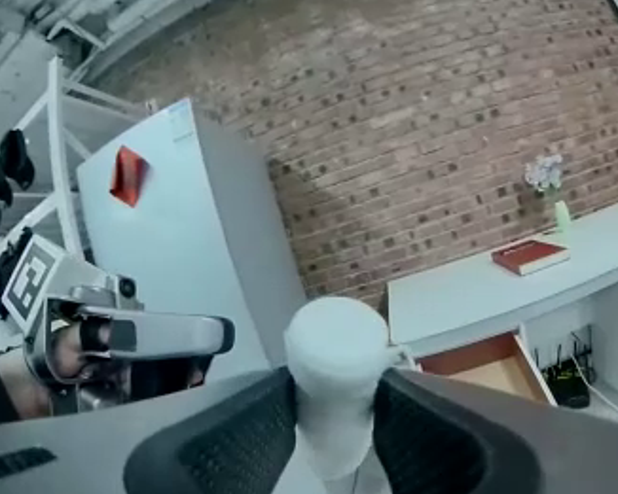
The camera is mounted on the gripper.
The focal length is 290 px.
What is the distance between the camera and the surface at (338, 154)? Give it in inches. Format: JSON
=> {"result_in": 51.6}
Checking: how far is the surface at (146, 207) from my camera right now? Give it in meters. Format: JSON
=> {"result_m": 0.823}
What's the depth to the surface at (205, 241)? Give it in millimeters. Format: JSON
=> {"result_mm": 788}
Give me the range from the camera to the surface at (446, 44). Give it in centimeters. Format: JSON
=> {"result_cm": 112.5}
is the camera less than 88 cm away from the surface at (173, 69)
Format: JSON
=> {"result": false}
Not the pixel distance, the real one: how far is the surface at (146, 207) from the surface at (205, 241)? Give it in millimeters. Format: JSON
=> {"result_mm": 237}
